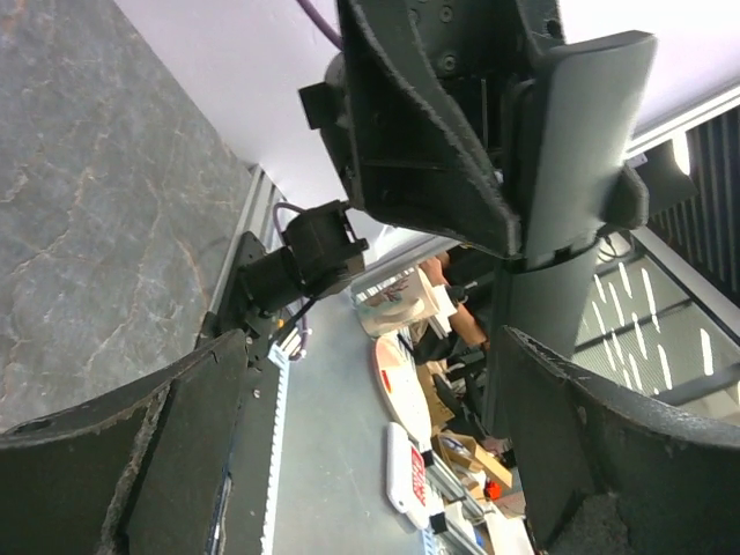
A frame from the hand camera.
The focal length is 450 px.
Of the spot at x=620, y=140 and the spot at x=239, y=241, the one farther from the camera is the spot at x=239, y=241.
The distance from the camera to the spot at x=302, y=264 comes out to 47 cm.
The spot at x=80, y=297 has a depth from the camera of 32 cm.
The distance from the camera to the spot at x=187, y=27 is 61 cm.
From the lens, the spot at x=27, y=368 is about 26 cm away.
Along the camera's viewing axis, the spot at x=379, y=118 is 18 cm out.
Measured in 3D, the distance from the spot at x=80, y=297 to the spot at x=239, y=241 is 26 cm.
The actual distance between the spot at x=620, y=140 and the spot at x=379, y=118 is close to 9 cm.
